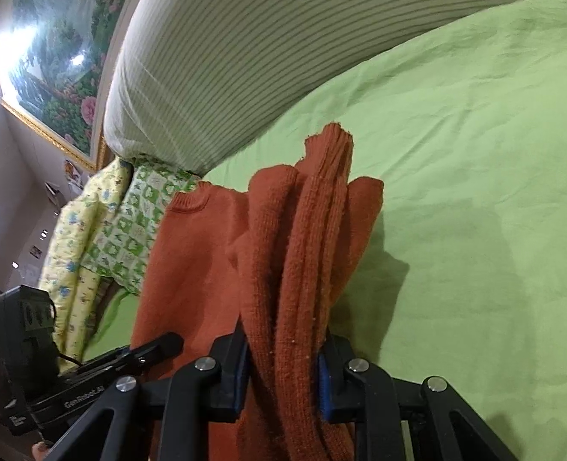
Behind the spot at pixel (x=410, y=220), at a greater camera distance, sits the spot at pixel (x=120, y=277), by 0.449 m.
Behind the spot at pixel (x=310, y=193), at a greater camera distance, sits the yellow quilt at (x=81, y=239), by 0.512 m.
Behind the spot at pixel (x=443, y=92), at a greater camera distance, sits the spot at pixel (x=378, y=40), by 0.074 m.
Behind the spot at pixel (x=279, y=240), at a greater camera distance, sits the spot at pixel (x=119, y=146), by 0.553 m.
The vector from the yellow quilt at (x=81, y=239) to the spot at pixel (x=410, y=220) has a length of 0.824 m.
